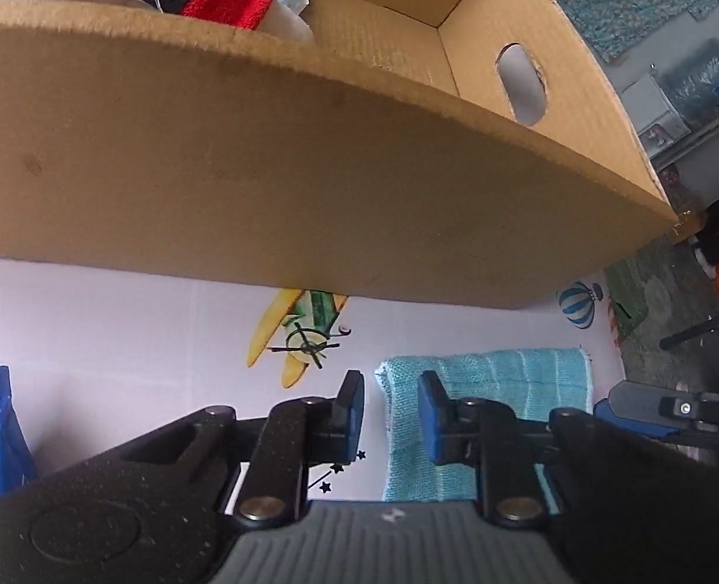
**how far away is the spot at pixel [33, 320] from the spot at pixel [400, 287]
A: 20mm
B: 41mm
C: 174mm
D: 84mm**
C

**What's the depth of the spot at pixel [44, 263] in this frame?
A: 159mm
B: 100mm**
A

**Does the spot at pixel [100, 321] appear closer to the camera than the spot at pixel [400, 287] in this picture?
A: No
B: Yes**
B

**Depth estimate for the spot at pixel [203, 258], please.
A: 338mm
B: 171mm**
B

